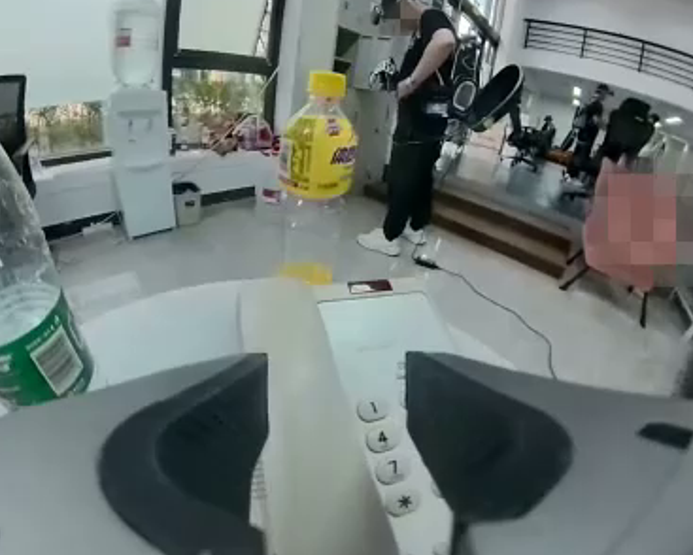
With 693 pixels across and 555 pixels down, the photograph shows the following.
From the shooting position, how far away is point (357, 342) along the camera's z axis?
208 millimetres

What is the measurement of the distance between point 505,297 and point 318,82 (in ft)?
5.646

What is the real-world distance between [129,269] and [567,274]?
9.069ft

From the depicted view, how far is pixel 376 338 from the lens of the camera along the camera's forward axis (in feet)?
0.699

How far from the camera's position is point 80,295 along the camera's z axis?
1.049 metres

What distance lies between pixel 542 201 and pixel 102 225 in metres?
3.752

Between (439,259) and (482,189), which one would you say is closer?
(439,259)

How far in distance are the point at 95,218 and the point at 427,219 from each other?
2.213m

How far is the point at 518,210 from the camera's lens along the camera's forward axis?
224.8 cm

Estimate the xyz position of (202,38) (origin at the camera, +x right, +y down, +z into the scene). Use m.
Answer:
(-1.090, -1.736, 1.479)

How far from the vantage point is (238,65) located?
69.29 inches

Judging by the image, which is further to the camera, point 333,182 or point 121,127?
point 121,127

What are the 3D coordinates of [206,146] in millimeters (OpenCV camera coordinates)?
(-1066, -957, 1832)

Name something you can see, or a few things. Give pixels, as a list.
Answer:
- cream handset [314,480]

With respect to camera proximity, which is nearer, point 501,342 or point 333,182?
point 333,182

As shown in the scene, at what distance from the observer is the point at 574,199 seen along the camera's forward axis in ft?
8.904

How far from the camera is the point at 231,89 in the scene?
6.149 feet

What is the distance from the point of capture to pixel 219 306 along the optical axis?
282 mm
